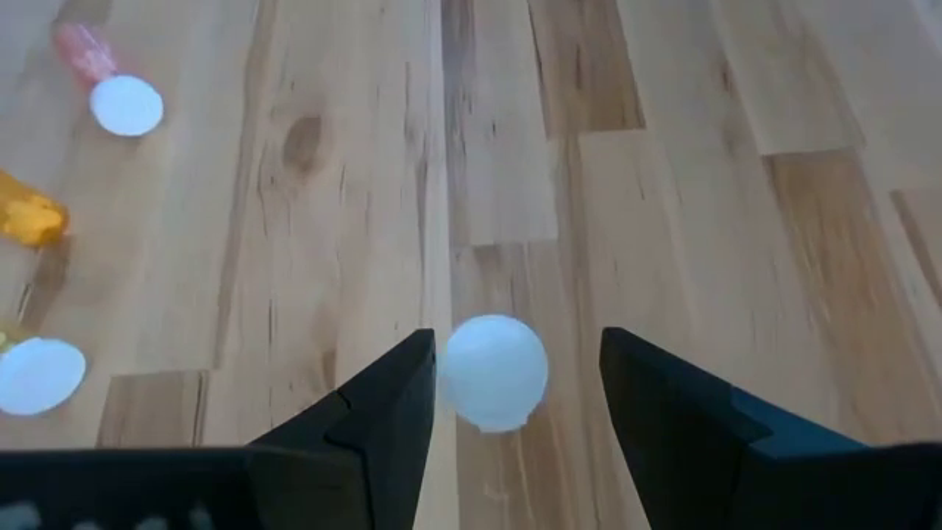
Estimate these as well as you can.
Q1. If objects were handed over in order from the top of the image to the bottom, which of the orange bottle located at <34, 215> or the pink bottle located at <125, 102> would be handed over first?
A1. the pink bottle

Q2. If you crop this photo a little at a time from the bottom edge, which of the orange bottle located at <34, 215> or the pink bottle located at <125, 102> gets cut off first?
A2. the orange bottle

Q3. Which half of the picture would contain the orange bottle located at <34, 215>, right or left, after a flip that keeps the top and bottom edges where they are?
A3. right

